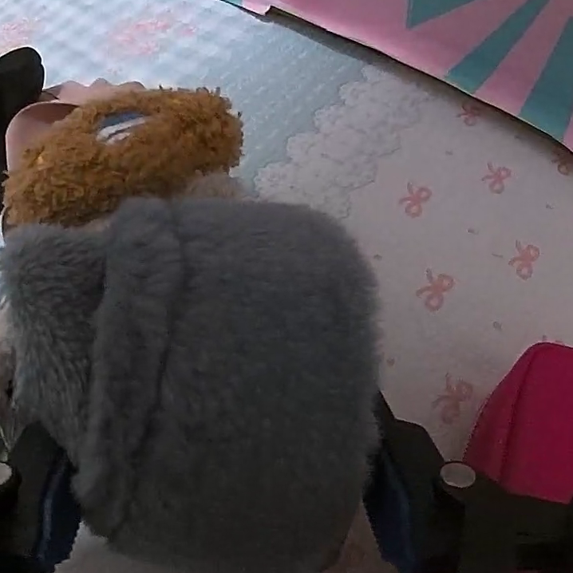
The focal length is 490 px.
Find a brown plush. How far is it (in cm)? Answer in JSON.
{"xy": [71, 180], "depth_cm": 11.3}
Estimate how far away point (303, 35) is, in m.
0.236
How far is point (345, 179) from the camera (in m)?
0.182
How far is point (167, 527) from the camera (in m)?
0.077
